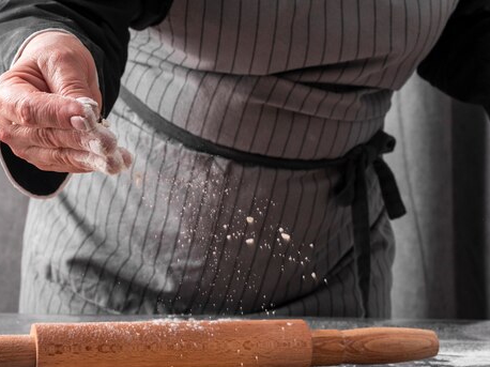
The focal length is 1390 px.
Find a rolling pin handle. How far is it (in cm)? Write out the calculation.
Position in the image: (372, 346)
Edges: (312, 348), (439, 342)
Span in pixels = √((439 - 312)² + (348 - 342)²) = 127 px
True span ≈ 10.0 cm
Depth = focal length × true span / span in pixels = 1390 × 10.0 / 127 = 109.4 cm
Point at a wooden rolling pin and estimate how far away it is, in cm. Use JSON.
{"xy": [157, 350], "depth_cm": 104.5}
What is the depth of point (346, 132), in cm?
135.7
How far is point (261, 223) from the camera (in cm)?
134.5
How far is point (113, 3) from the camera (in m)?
1.156
